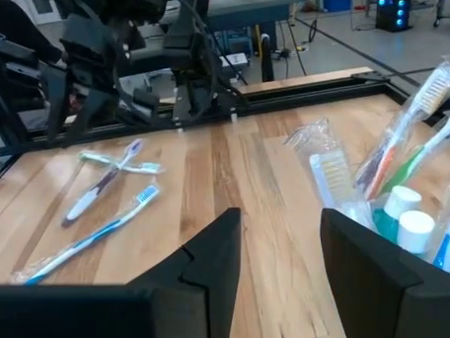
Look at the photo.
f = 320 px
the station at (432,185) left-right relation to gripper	right
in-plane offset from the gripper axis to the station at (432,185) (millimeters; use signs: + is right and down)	[217, 107]
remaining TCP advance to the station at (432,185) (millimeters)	270
